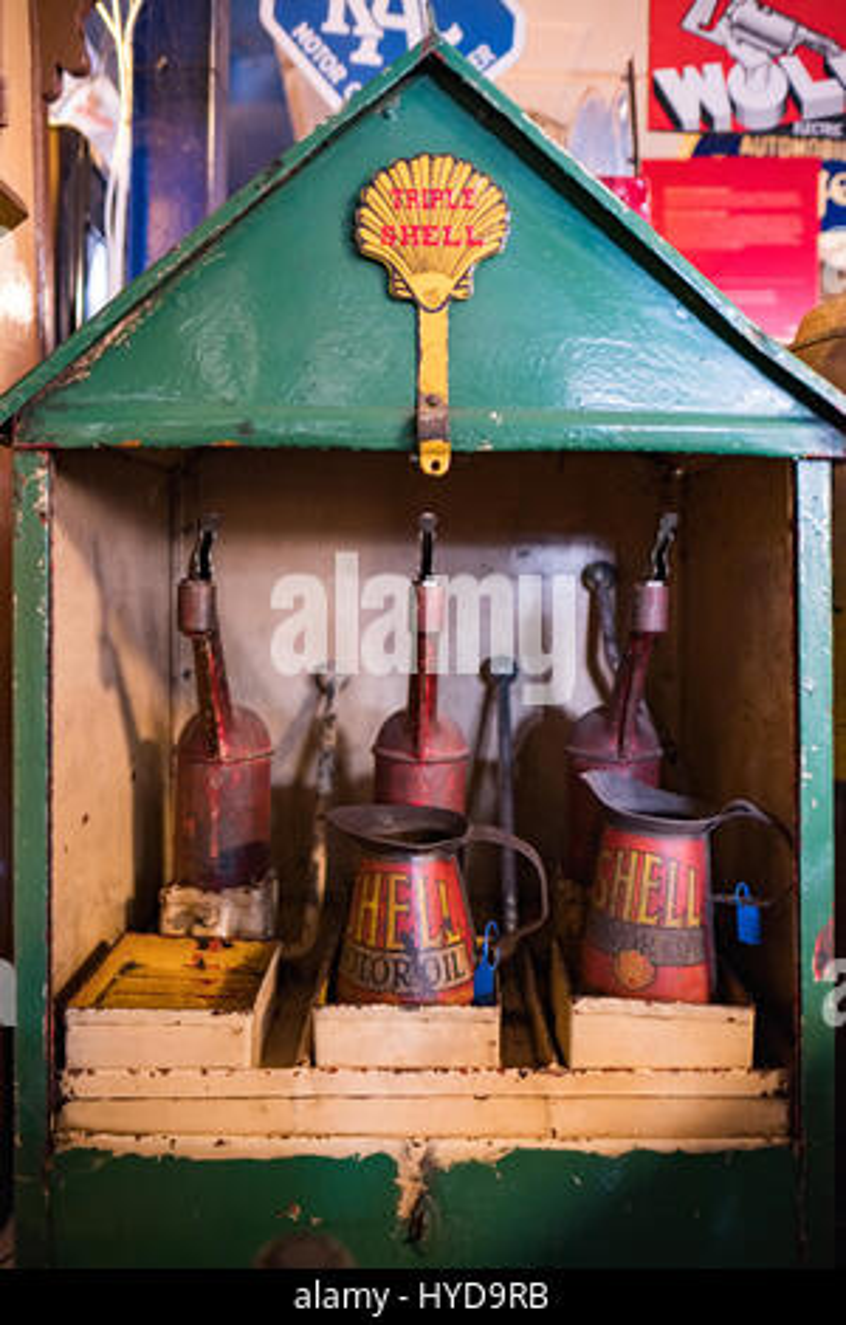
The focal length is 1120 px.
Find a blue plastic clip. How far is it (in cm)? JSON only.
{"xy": [486, 968], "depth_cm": 119.1}
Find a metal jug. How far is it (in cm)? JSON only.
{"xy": [415, 906], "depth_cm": 113.1}
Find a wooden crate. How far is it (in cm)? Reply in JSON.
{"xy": [173, 1005], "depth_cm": 116.4}
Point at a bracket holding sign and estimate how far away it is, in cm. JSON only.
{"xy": [432, 263], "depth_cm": 109.5}
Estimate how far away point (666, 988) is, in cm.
113.3
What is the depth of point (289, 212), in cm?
110.5
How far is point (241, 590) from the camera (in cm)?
154.1
